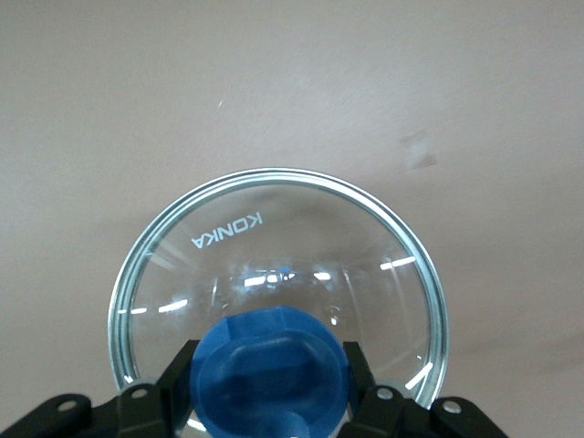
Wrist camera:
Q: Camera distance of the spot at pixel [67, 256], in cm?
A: 30.6 cm
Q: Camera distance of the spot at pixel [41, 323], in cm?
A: 31.6 cm
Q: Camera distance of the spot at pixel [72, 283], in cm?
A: 31.0 cm
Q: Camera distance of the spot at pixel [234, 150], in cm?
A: 29.0 cm
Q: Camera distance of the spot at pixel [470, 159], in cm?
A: 29.0 cm
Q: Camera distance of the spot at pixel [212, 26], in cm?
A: 27.6 cm
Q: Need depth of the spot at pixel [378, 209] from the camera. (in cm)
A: 17.9 cm
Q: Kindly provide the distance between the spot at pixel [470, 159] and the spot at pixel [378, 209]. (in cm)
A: 15.8 cm
